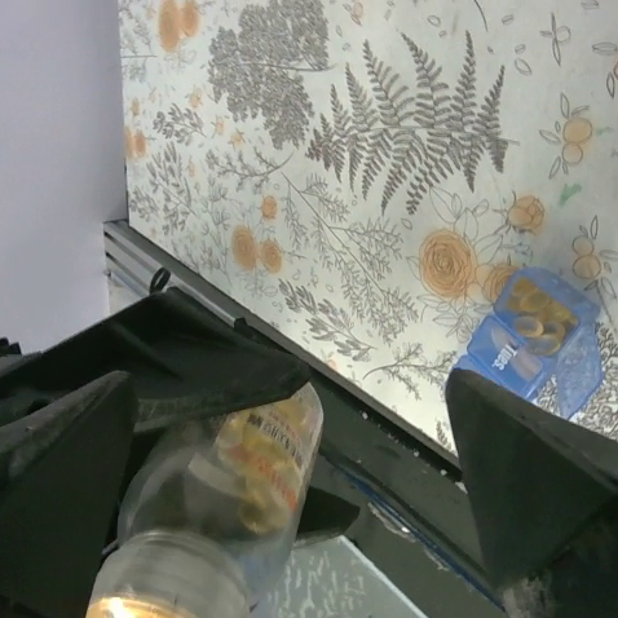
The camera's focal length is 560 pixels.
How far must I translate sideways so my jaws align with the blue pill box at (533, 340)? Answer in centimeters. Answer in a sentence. The sideways correction needed to align the end effector with the blue pill box at (533, 340) is 11.2 centimeters right.
